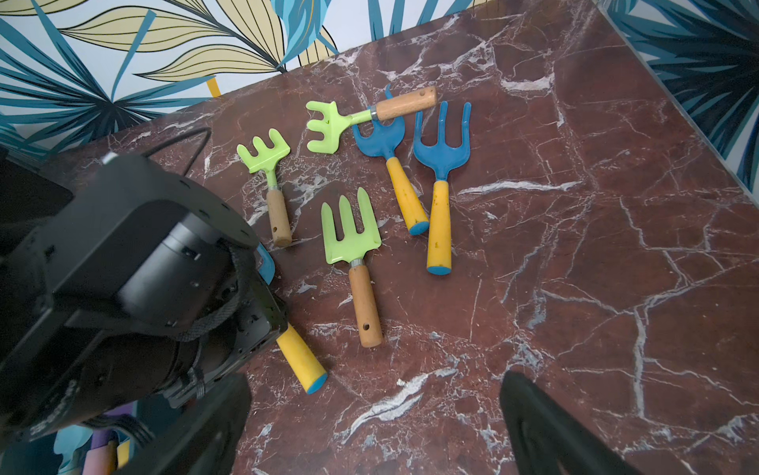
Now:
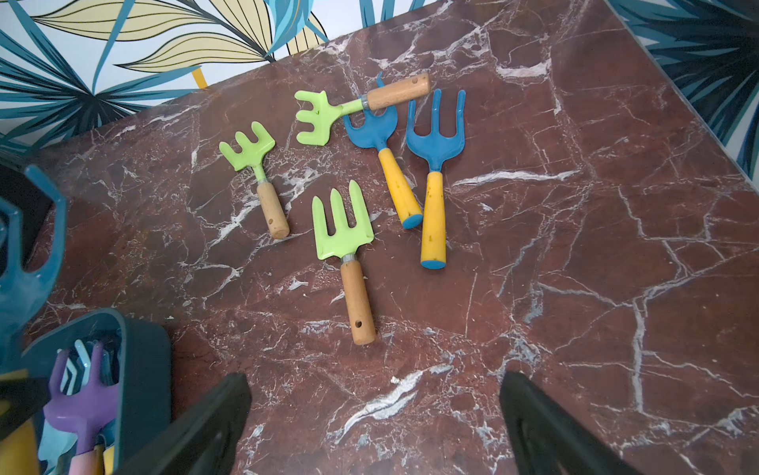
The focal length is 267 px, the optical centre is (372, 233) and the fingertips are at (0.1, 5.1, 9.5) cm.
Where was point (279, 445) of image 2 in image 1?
[287, 444]
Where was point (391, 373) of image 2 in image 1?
[397, 375]
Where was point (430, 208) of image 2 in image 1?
[436, 216]
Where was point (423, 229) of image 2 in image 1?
[430, 236]
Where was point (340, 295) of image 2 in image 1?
[348, 299]
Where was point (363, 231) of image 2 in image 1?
[371, 237]
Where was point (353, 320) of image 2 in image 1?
[360, 323]
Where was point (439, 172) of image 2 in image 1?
[445, 181]
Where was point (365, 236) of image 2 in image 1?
[373, 241]
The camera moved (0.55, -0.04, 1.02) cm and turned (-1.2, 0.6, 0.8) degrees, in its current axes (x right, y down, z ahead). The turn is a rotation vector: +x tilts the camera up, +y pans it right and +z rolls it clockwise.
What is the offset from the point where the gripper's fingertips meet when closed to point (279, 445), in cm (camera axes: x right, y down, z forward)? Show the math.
In image 1: (287, 444)
Lens distortion: small
Without the rotation = (287, 444) rotated by (1.2, -0.6, -0.8) degrees = (288, 437)
Disparity in x = 288 - 279 = 9 px, too small to triangulate
Depth by eye: about 26.5 cm
Right of the camera: about -9.3 cm
Down from the camera: about 19.6 cm
Offset = (right, down, depth) - fingertips = (-9.3, 19.6, 26.5) - (0.1, 5.1, 9.5) = (-9.4, 14.5, 17.0) cm
Would closing now pinch that exact spot? no
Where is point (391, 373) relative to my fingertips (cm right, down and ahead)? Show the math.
In image 1: (397, 375)
Lens distortion: small
Without the rotation = (397, 375) rotated by (1.2, -0.6, -0.8) degrees = (396, 367)
Disparity in y = 367 - 373 = -6 px, too small to triangulate
Depth by eye: about 26.3 cm
Right of the camera: about 1.9 cm
Down from the camera: about 12.9 cm
Offset = (right, down, depth) - fingertips = (1.9, 12.9, 26.3) - (0.1, 5.1, 9.5) = (1.8, 7.8, 16.8) cm
Would closing now pinch that exact spot? no
